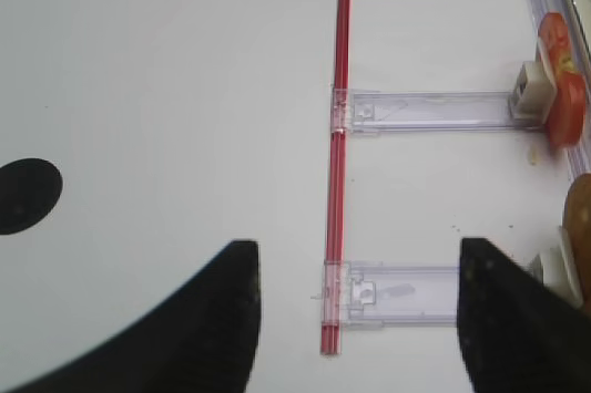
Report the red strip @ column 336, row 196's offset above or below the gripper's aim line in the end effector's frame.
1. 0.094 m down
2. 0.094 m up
1
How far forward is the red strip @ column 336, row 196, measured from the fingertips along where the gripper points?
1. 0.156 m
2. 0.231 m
2
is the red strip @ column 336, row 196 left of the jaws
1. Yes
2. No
1
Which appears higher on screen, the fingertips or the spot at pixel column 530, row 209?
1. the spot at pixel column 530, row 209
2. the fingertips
1
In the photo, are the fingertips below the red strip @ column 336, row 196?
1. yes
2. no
1
